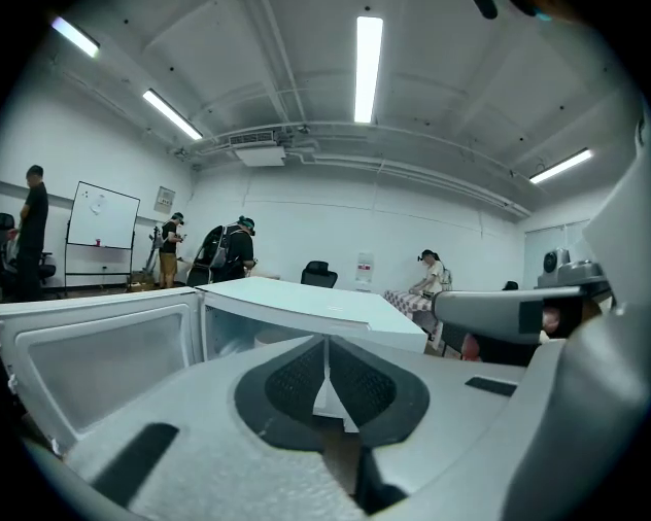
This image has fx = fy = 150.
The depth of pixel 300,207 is 278 centimeters.
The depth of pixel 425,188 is 261 centimeters.
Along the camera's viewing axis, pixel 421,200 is 261 centimeters out.
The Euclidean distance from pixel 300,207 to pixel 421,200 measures 234 centimeters.
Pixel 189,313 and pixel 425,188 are 362 centimeters apart.
